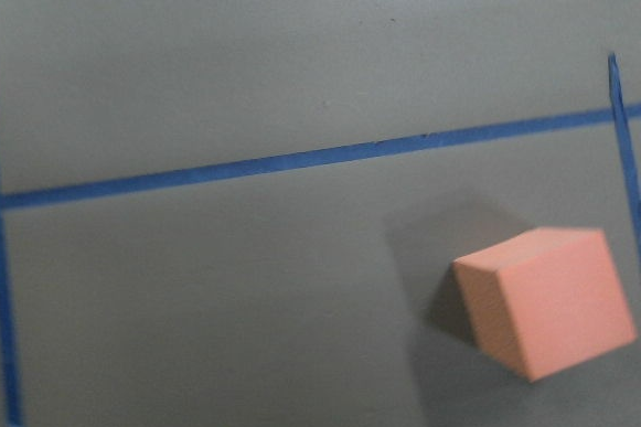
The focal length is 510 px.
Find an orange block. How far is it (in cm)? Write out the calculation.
Location: (548, 300)
Edges: (471, 326), (617, 276)
Span in pixels = √((617 − 471)² + (326 − 276)²) = 154 px
True span ≈ 8.8 cm
Distance from the camera = focal length × true span / span in pixels = 510 × 8.8 / 154 = 29.1 cm
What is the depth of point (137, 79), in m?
0.315
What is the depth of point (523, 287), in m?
0.266
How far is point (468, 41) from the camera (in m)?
0.336
